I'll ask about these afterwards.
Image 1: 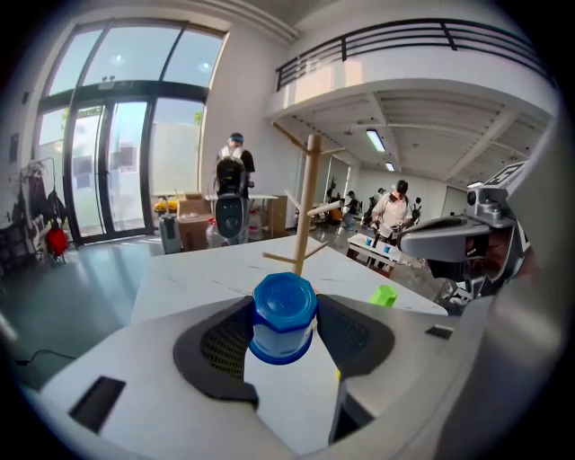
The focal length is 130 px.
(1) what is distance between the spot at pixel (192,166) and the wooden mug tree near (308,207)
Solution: 273 cm
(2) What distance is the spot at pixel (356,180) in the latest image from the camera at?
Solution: 506 cm
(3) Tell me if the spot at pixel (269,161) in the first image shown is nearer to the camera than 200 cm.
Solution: no
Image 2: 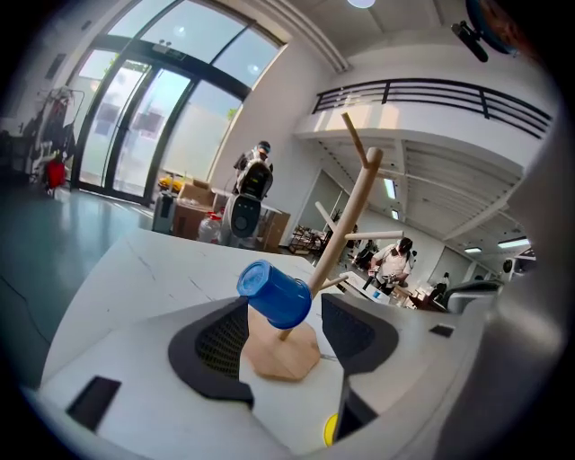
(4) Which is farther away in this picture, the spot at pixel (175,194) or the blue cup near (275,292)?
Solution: the spot at pixel (175,194)
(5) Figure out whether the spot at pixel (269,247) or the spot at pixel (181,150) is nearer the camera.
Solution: the spot at pixel (181,150)
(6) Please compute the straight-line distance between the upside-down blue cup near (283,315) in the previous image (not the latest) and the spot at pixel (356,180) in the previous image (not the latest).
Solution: 614 cm
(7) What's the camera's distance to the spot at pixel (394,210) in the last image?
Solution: 401 cm
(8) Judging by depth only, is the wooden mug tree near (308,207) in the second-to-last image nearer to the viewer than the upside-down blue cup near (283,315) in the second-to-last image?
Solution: no
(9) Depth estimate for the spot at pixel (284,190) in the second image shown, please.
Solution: 306 cm
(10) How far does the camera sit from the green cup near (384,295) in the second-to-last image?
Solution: 23 cm
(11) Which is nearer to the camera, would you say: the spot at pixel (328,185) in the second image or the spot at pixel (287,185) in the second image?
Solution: the spot at pixel (287,185) in the second image
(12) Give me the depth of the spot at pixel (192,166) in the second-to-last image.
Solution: 207 cm
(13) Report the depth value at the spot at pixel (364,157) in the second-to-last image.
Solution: 451 cm
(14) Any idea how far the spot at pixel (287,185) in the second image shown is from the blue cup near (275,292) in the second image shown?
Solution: 311 cm
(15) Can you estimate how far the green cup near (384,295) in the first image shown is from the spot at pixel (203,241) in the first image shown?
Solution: 196 cm
